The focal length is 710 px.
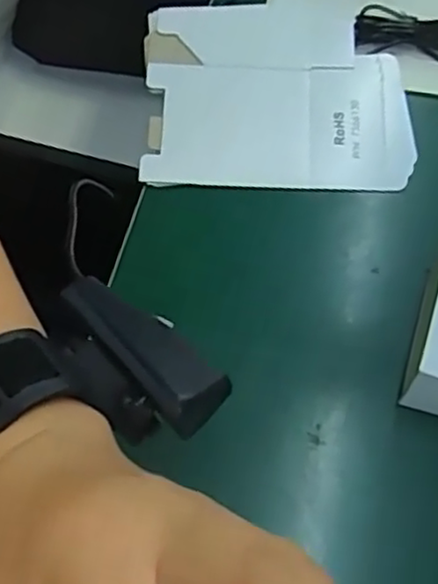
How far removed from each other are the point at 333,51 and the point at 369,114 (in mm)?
58

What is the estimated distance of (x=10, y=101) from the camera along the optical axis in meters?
1.110

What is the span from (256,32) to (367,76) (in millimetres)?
91

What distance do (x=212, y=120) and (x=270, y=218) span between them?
0.089 meters

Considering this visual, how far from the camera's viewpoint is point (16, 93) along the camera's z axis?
3.642ft

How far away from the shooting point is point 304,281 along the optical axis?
47.9 centimetres

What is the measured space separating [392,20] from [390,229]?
0.578ft

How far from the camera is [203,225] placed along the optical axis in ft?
1.630

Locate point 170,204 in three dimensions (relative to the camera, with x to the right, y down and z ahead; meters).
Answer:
(-0.034, -0.062, 0.501)

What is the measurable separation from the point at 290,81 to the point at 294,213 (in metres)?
0.109

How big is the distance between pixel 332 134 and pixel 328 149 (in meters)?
0.014

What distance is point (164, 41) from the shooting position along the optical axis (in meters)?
0.546

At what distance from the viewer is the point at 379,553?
1.478ft

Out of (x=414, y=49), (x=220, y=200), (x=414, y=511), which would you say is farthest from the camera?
(x=414, y=49)

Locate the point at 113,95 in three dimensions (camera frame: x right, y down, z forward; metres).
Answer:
(-0.163, -0.306, 1.100)

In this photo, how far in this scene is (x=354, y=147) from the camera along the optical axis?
0.512 meters

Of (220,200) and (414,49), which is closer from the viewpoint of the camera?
(220,200)

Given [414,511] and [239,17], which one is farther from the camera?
[239,17]

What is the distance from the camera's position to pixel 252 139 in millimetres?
514

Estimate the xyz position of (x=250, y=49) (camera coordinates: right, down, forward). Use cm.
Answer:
(2.4, -18.4, 53.6)

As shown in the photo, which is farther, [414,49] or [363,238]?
[414,49]

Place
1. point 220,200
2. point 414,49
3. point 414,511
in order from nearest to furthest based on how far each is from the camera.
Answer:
point 414,511 → point 220,200 → point 414,49

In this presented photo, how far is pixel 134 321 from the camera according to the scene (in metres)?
0.267
